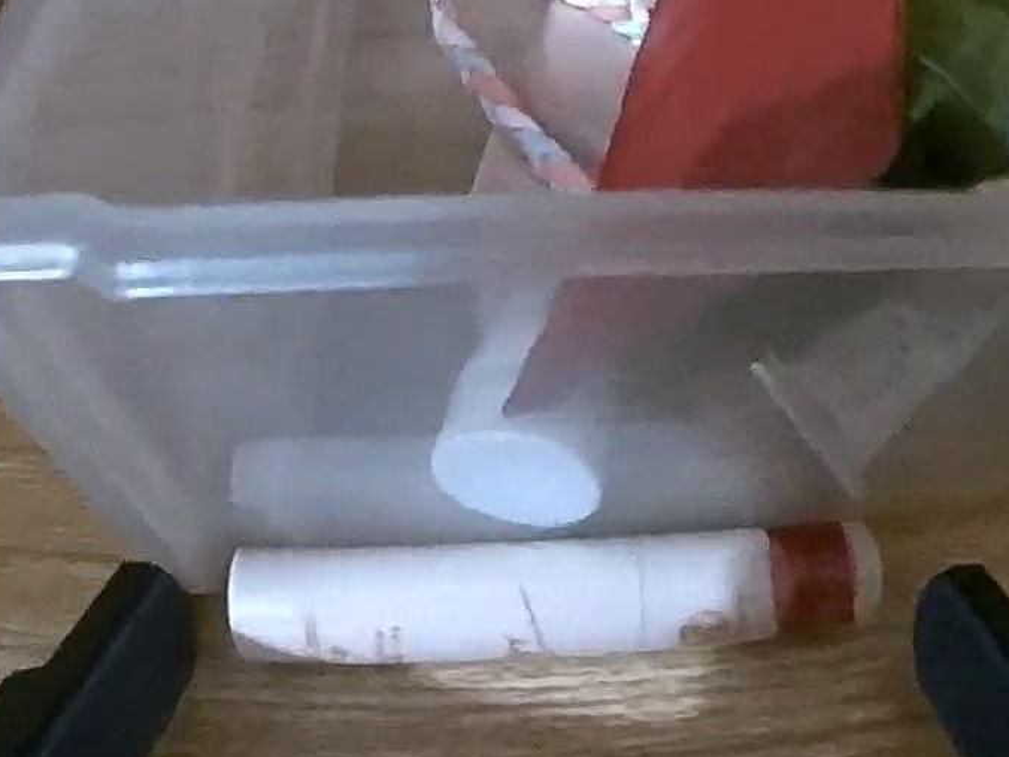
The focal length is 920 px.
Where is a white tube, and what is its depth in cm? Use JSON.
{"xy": [539, 590], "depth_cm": 10.9}
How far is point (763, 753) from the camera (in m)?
0.112
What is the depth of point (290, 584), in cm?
10.6
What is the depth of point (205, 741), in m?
0.107
